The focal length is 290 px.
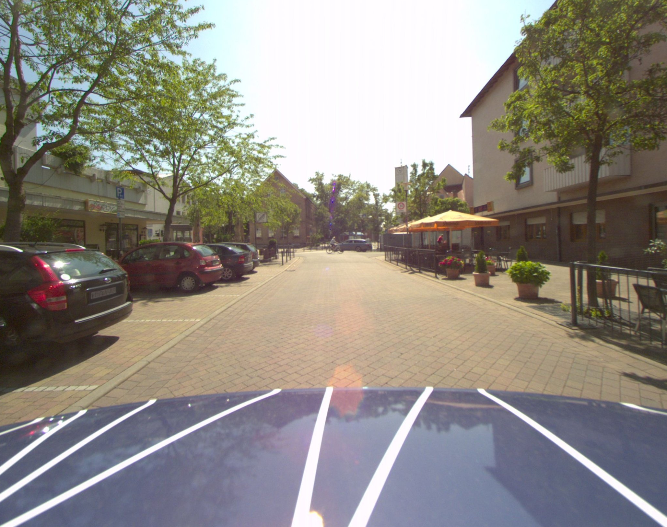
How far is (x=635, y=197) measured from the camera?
10.5 m

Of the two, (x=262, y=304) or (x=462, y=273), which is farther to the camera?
(x=462, y=273)

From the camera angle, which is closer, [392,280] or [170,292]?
[170,292]

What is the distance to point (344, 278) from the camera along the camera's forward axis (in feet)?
39.1

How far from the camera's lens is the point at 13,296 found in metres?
3.35

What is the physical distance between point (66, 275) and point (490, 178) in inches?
955

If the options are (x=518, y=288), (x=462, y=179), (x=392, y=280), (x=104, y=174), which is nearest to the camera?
(x=518, y=288)

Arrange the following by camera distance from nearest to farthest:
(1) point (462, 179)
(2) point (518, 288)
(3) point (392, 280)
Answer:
(2) point (518, 288)
(3) point (392, 280)
(1) point (462, 179)

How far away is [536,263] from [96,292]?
667 inches

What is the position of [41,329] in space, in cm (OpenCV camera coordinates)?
(-333, 74, 340)

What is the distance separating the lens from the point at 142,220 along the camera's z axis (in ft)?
57.6

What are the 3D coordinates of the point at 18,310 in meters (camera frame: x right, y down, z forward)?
(-3.51, 0.51, 3.31)

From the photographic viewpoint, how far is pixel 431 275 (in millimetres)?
12158

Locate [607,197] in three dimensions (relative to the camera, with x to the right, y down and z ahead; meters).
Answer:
(10.09, -2.46, 10.81)

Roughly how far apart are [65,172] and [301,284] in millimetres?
13143

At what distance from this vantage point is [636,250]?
10.7 meters

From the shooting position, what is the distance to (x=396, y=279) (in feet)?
38.9

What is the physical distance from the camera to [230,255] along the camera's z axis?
11.1 metres

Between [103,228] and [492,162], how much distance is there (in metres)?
25.5

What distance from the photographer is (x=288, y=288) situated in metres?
10.4

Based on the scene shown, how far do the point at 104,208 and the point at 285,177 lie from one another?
45119mm

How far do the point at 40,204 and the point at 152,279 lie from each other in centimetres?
663
